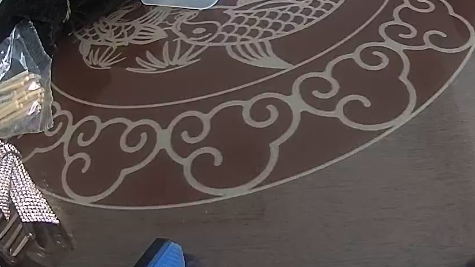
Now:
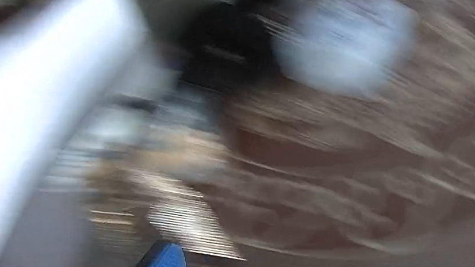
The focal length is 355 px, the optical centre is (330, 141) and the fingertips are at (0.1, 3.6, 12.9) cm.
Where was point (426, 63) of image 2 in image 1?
out of view
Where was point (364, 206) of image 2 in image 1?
[211, 141]
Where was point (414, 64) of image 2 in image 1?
out of view
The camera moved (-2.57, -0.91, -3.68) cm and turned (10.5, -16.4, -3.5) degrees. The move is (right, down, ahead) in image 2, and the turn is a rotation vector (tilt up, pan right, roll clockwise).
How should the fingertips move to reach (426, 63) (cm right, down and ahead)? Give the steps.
Match in image 1: out of view, so can't triangulate
Depth by eye ~ 26.8 cm
Right of the camera ~ 7.5 cm
Down from the camera ~ -6.1 cm
Offset = (right, down, depth) - fingertips = (7.5, -6.1, 26.8) - (0.1, 3.6, 12.9) = (7.4, -9.7, 13.9) cm
If I closed now, would that point be between the fingertips? no
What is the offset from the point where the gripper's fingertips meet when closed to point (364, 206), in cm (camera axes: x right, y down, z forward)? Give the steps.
Match in image 1: (211, 141)
Lens distortion: small
Corrected for the turn = (211, 141) rotated by (-10.5, 16.4, 3.5) degrees = (314, 201)
Parallax in x = 314 - 364 = -50 px
Pixels from centre = 314 - 330 = -16 px
Depth = (focal length * move right - pixels from centre * move ahead) / parallax = (355 * (-2.57) - (-16) * (-3.68)) / (-50) = (-912.35 - 58.88) / (-50) = -971.23 / (-50) = 19.4 cm
Right of the camera = (x - centre x) * depth / focal length = (364 - 330) * 19.4 / 355 = 1.9 cm
Down from the camera = (y - centre y) * depth / focal length = (206 - 141) * 19.4 / 355 = 3.6 cm
Offset = (right, down, depth) - fingertips = (1.9, 3.6, 19.4) - (0.1, 3.6, 12.9) = (1.8, 0.0, 6.5) cm
If I closed now, would that point be between the fingertips? no
